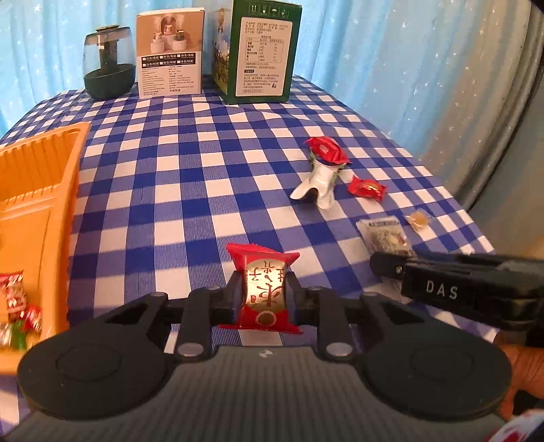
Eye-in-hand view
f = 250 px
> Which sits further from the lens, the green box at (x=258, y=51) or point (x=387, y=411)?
the green box at (x=258, y=51)
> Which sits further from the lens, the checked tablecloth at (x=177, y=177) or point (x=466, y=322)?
the checked tablecloth at (x=177, y=177)
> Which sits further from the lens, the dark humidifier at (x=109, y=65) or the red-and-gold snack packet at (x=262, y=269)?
the dark humidifier
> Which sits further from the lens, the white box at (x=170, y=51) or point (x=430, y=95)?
point (x=430, y=95)
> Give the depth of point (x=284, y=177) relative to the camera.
roughly 0.301m
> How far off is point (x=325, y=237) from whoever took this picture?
roughly 0.243m
